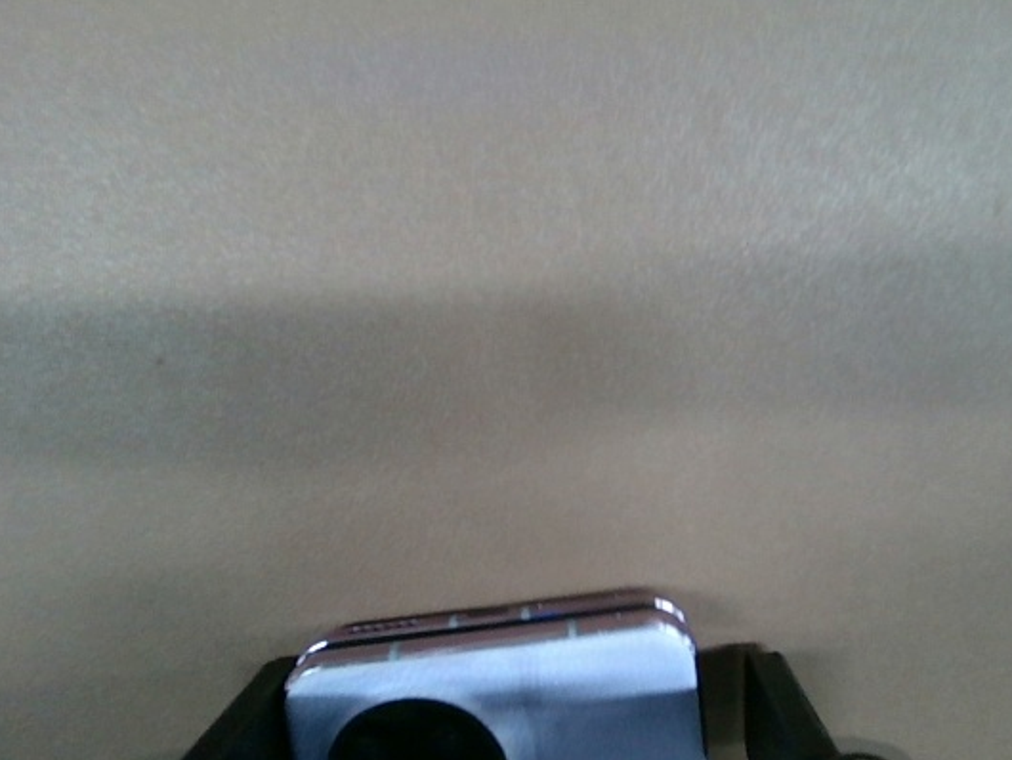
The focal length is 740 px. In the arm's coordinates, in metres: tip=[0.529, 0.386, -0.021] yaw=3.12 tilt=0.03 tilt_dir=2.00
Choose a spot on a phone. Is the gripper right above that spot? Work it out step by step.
Phone: pixel (497, 739)
Where the gripper would land: (528, 667)
Offset right in the picture ≈ -0.003 m
Offset up in the picture ≈ 0.007 m, ignoring height (the point only appears below the landing spot because of the viewpoint)
Picture right, in the arm's axes = (cos(yaw), sin(yaw)) = (cos(3.12), sin(3.12)) = (-1.000, 0.022)
Picture up, in the arm's axes = (-sin(yaw), cos(yaw)) = (-0.022, -1.000)
Move = offset right × picture right + offset up × picture up = -0.003 × (-1.000, 0.022) + 0.007 × (-0.022, -1.000) = (0.003, -0.007) m
New position = tip + move = (0.529, 0.386) + (0.003, -0.007) = (0.532, 0.379) m
Length of the move = √(0.003² + (-0.007)²) = 0.008 m
Lined up (within 0.02 m)? 0.008 < 0.02, so yes
